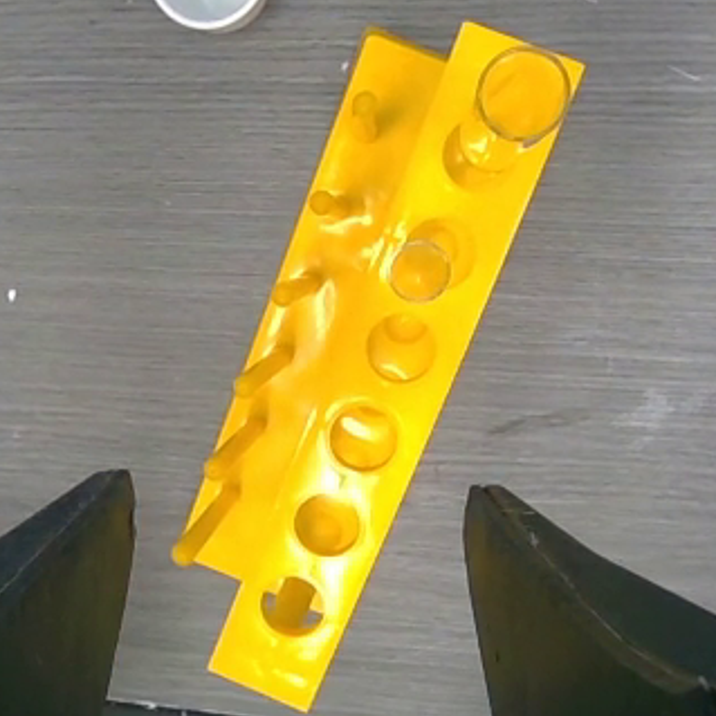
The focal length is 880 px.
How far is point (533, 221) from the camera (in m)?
0.352
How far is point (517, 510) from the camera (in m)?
0.125
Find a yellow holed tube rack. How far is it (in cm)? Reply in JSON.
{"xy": [438, 147], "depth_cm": 26.7}
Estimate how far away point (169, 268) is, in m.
0.374
